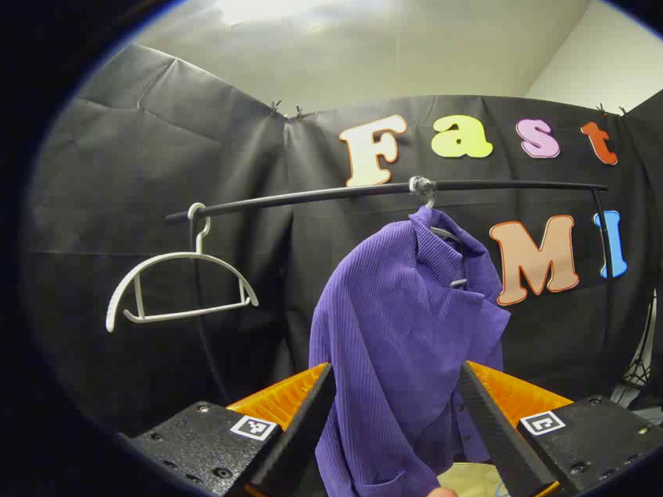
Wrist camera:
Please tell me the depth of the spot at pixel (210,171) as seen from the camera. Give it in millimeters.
641 millimeters
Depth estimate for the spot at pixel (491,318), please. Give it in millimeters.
317 millimeters
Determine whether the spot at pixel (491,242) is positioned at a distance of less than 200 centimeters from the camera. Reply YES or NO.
YES
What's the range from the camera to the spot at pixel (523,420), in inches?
2 inches
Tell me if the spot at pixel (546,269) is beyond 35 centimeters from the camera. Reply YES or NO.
YES
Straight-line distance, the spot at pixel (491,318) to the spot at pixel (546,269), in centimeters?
50 centimeters
